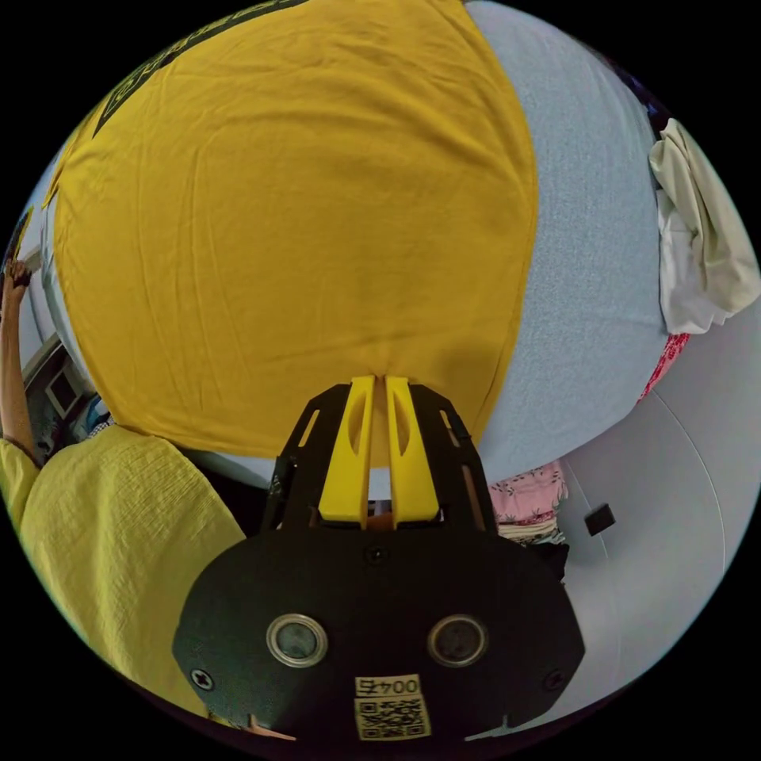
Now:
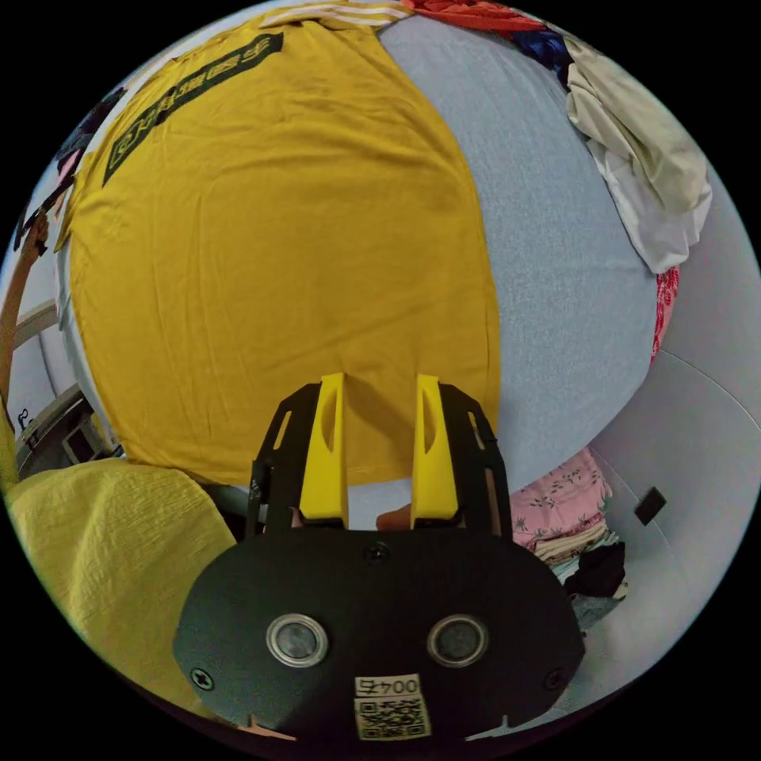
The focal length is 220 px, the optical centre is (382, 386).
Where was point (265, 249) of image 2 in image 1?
[275, 230]
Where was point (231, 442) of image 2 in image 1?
[223, 418]
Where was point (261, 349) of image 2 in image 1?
[261, 339]
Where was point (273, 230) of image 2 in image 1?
[287, 207]
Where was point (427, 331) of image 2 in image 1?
[441, 352]
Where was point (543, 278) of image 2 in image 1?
[567, 319]
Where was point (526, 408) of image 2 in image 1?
[511, 426]
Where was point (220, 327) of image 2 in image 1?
[216, 310]
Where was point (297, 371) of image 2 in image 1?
[302, 368]
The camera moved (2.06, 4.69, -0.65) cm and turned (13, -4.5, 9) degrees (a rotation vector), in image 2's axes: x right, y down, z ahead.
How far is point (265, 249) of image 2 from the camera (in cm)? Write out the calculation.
Match in image 1: (275, 230)
Lens distortion: too large to triangulate
Depth by eye ≈ 13.9 cm
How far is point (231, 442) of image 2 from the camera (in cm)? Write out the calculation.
Match in image 1: (223, 418)
Lens distortion: too large to triangulate
Depth by eye ≈ 21.7 cm
